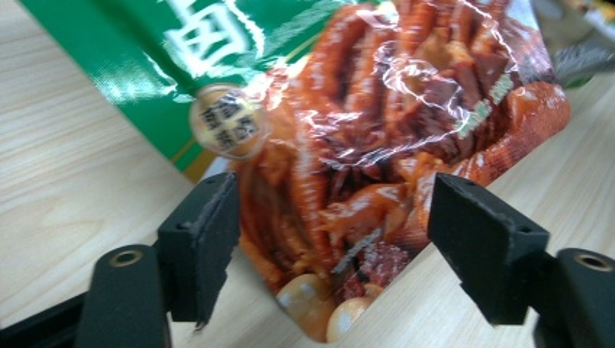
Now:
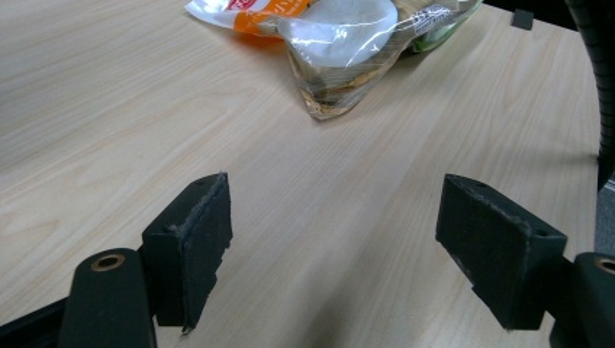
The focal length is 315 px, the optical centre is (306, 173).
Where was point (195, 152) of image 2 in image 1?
hidden
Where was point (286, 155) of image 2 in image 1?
hidden
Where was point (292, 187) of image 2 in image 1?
hidden
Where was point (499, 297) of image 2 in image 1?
on the gripper
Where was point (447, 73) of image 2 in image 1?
[564, 127]
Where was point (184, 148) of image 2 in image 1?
hidden
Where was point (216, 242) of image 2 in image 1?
on the gripper
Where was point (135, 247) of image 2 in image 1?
hidden
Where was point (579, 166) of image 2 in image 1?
out of view
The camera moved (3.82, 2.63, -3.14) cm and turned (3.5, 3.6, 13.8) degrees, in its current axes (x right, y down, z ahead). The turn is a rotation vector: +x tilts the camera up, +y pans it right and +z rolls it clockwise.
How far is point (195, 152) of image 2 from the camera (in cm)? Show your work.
Match in image 1: hidden, so can't triangulate
Depth by eye ≈ 19.2 cm
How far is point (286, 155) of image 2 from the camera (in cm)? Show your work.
Match in image 1: hidden, so can't triangulate
Depth by eye ≈ 19.6 cm
